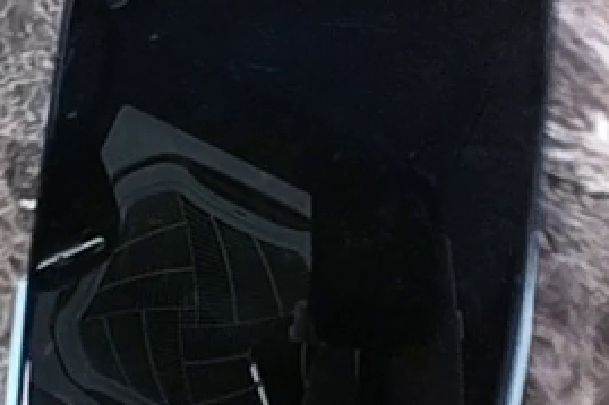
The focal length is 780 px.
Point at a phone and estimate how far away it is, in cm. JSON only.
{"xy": [270, 331], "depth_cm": 10.6}
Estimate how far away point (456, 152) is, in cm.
10.1
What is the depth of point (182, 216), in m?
0.107
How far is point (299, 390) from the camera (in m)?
0.106
